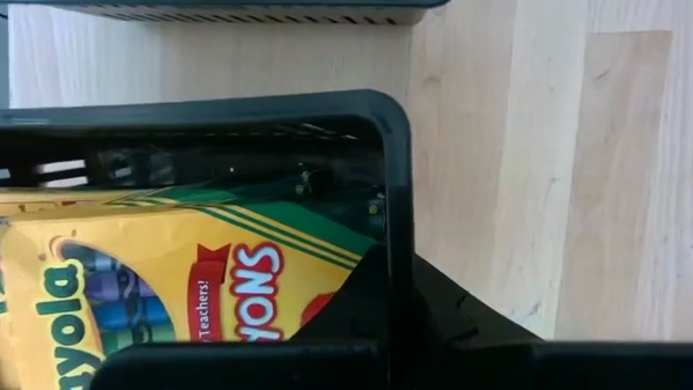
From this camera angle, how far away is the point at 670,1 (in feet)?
0.757

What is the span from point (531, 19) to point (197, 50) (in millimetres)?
267

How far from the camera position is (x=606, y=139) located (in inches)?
9.68

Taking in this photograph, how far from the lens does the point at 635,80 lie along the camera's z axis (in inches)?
9.40

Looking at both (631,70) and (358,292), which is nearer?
(358,292)

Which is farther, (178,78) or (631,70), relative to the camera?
(178,78)

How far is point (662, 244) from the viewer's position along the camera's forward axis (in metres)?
0.241

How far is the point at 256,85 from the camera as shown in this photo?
1.024 ft

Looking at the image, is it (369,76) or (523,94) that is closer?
(523,94)

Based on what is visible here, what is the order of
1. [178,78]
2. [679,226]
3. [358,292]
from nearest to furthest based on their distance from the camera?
[358,292], [679,226], [178,78]

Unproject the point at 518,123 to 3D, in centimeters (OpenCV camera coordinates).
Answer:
(12.1, -5.0, 26.0)

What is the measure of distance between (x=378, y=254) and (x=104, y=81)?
1.207ft

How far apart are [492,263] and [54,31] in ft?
1.483

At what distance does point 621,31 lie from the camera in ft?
0.784

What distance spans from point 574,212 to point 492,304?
0.087 metres

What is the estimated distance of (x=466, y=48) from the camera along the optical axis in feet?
0.872

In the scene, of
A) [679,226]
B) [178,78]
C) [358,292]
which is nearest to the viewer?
[358,292]

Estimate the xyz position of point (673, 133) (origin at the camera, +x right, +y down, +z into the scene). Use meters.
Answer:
(0.211, -0.040, 0.235)

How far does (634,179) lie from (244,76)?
299mm

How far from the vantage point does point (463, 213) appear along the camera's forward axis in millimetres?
275

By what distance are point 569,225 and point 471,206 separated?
0.219 ft

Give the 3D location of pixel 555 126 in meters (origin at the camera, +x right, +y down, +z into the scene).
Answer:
(0.144, -0.047, 0.254)

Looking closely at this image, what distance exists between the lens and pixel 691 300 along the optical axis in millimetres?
239
